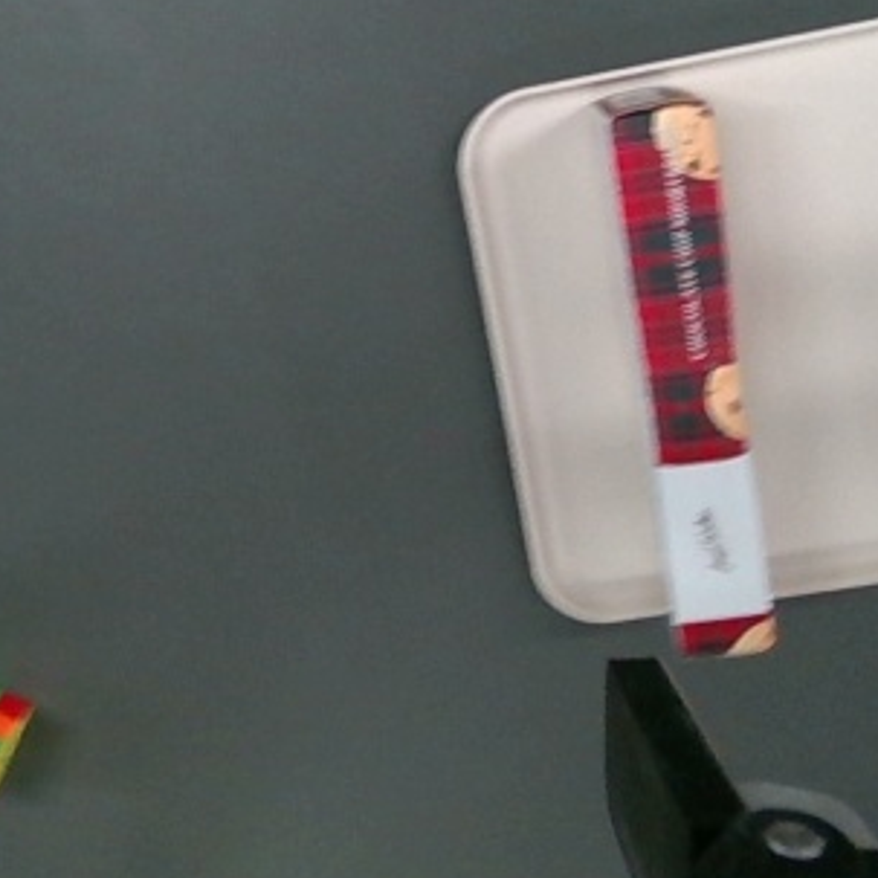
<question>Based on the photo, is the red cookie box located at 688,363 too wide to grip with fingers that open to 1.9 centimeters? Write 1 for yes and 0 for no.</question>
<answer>1</answer>
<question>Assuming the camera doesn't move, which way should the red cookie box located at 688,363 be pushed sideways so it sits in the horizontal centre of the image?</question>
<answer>left</answer>
